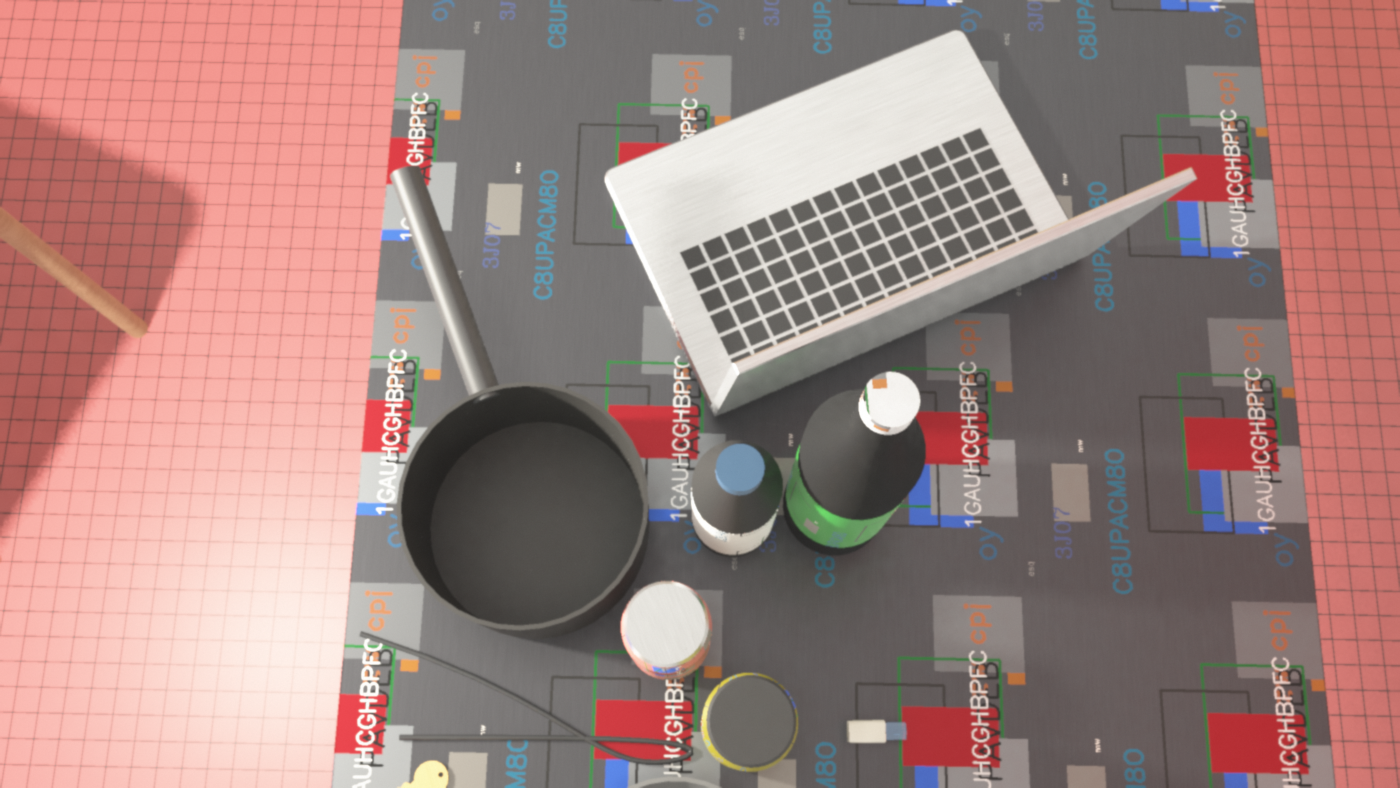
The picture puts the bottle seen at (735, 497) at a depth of 33in.
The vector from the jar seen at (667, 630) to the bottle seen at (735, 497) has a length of 4in.
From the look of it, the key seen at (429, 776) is 37in from the camera.
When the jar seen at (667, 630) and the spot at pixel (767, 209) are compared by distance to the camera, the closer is the jar seen at (667, 630).
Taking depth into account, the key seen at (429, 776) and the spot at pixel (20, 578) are 47in apart.
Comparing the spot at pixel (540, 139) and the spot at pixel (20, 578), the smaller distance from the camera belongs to the spot at pixel (540, 139).
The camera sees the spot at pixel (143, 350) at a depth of 76in.
